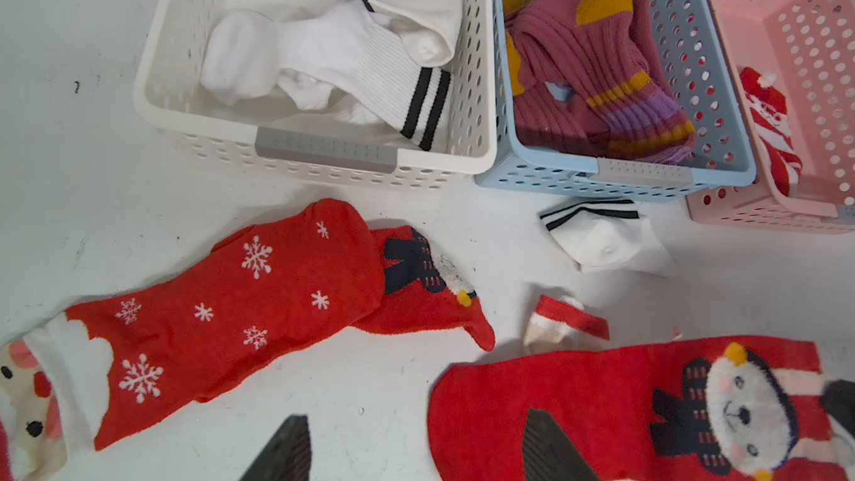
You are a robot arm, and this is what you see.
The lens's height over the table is 30.9 cm.
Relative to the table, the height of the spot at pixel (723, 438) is 8.4 cm.
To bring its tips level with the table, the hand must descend 20.6 cm.
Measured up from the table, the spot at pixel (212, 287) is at 1.8 cm.
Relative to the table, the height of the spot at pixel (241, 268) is 2.1 cm.
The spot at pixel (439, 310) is 3.6 cm above the table.
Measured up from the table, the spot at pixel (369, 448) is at 0.0 cm.
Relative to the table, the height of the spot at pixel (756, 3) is 1.8 cm.
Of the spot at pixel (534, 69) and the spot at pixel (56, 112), the spot at pixel (56, 112) is lower.
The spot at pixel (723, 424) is 8.6 cm above the table.
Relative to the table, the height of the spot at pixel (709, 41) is 7.9 cm.
